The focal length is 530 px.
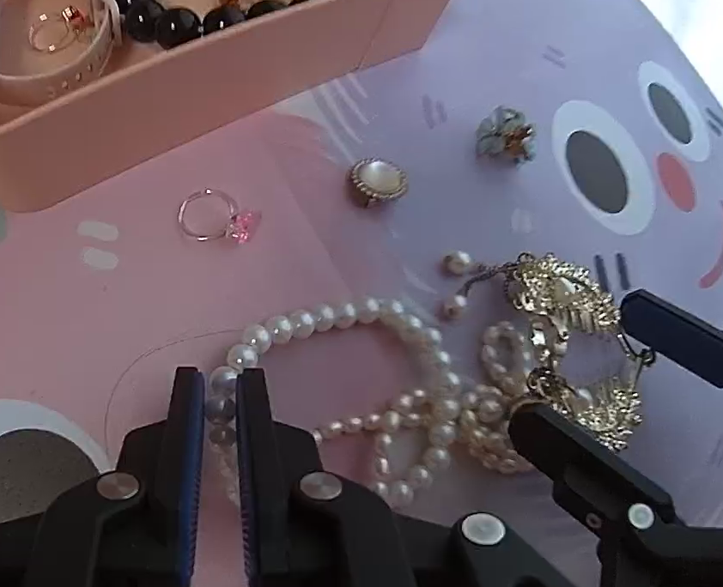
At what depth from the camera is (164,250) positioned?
0.15 metres

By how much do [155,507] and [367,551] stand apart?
33 mm

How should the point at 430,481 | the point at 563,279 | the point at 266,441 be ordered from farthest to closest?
1. the point at 563,279
2. the point at 430,481
3. the point at 266,441

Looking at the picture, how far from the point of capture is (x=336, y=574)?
0.07m

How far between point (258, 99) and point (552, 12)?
0.19 meters

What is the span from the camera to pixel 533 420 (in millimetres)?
142

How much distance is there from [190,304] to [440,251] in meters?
0.09

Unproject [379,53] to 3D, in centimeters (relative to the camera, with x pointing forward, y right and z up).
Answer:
(18.7, 1.1, 9.0)

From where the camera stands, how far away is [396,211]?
7.03 inches

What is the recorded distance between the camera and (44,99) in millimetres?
138

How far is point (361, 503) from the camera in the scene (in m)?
0.08

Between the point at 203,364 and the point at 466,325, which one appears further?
the point at 466,325

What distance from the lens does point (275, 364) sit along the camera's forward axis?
0.15m

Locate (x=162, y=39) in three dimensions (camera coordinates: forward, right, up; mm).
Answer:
(144, -60, 81)

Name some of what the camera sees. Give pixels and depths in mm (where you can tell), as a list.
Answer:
- pale pink watch (30, 27): 148 mm
- white pearl necklace (373, 387)
- pink-stone ring (215, 220)
- pink rectangular plastic box (99, 147): 129 mm

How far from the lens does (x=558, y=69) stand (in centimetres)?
23.6

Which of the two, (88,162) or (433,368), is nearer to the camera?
(88,162)

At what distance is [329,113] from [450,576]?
15.5 centimetres
